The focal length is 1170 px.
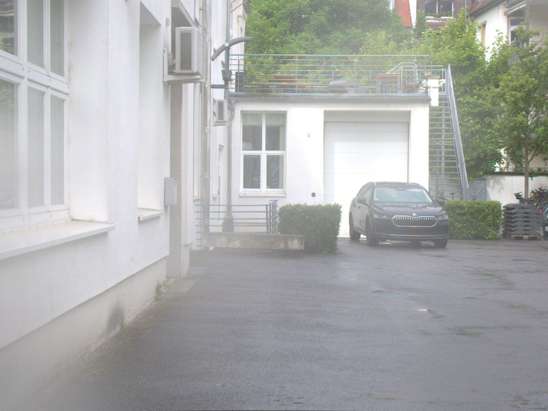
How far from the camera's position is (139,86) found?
35.8 feet

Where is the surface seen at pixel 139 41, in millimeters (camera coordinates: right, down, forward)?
(-1250, -1507, 10846)

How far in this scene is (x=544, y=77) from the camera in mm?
39611

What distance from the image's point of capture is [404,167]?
33.9 m

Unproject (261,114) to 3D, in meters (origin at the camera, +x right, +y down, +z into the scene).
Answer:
(-0.37, -2.60, 33.82)

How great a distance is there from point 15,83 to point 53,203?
142 cm

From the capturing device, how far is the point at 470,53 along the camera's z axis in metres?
44.2

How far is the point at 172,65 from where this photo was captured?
13.3 m

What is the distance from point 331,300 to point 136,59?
198 inches

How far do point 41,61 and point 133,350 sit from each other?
249 centimetres

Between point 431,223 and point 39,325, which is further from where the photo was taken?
point 431,223

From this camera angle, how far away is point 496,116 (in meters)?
44.9

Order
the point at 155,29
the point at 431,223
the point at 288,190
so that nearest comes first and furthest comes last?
the point at 155,29 → the point at 431,223 → the point at 288,190

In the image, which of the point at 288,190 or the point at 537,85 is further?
the point at 537,85

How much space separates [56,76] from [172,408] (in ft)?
9.60

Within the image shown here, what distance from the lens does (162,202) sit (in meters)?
13.2

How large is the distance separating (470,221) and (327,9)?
113 feet

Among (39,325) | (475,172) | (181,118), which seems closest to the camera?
(39,325)

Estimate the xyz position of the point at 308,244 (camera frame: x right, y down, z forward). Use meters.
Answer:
(0.65, 0.72, 21.89)

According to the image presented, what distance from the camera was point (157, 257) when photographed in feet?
40.5

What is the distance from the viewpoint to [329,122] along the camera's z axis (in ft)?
109

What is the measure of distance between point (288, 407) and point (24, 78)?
2.79 meters

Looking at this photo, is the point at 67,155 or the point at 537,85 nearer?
the point at 67,155
